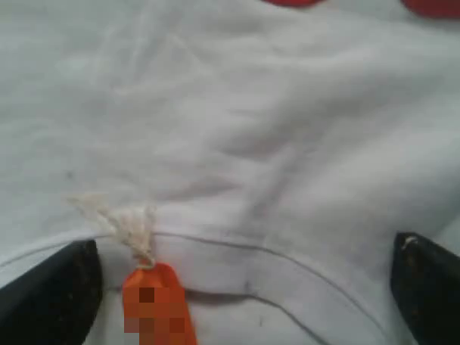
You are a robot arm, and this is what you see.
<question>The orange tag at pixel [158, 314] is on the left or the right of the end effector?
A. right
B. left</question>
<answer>B.</answer>
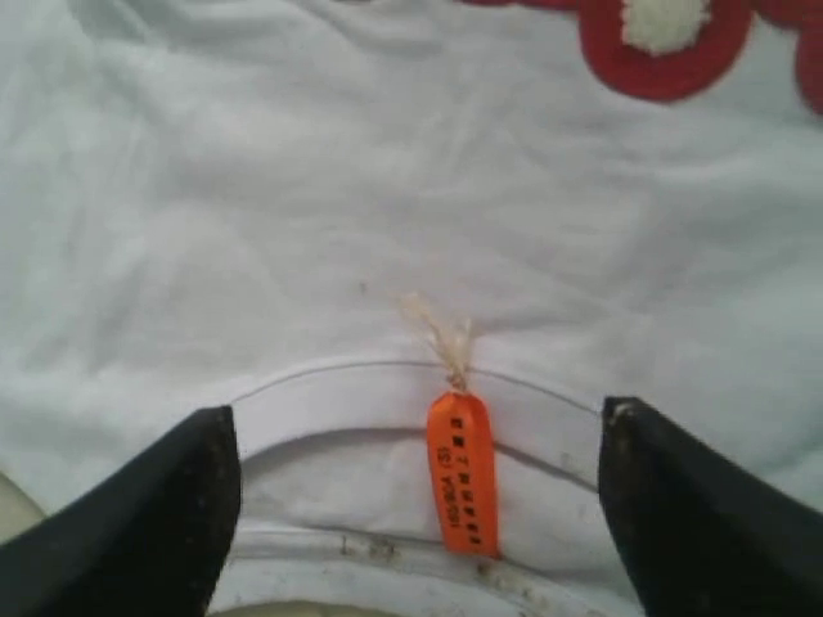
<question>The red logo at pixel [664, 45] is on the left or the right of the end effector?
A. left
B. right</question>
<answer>B.</answer>
